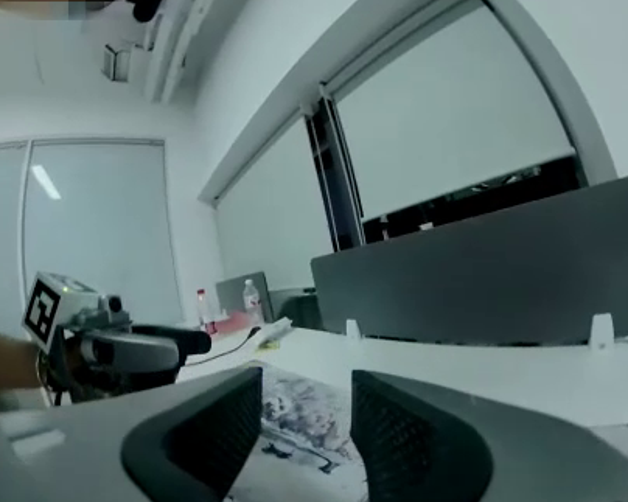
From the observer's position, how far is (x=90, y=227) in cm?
135.7

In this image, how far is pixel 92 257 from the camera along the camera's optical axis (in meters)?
1.342

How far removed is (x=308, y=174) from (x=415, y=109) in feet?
1.673

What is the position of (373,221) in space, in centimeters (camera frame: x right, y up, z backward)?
(21.8, 10.8, -84.2)

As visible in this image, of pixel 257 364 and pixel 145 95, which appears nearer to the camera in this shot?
pixel 257 364

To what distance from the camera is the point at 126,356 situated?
148 mm

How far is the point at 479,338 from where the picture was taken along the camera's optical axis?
1.245ft

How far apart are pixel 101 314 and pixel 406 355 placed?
0.525 metres

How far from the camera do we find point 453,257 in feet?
1.337

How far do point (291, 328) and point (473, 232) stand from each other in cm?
71.5

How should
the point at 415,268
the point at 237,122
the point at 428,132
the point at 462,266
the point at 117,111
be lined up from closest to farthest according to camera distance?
the point at 462,266, the point at 415,268, the point at 428,132, the point at 237,122, the point at 117,111

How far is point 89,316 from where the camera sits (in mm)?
171

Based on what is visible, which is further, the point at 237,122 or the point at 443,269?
the point at 237,122

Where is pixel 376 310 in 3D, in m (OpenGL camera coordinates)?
(0.156, -0.145, -0.561)

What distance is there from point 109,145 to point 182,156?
2.101 feet

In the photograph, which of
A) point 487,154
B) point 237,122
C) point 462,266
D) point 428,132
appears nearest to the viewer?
point 462,266

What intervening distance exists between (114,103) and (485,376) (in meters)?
2.783

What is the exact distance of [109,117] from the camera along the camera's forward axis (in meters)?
1.454

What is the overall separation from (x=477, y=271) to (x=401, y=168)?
18.53 inches

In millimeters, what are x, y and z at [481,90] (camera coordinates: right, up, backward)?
(470, 449, -510)

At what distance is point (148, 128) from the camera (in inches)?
65.02

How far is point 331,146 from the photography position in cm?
94.7

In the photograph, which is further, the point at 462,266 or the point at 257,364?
the point at 257,364
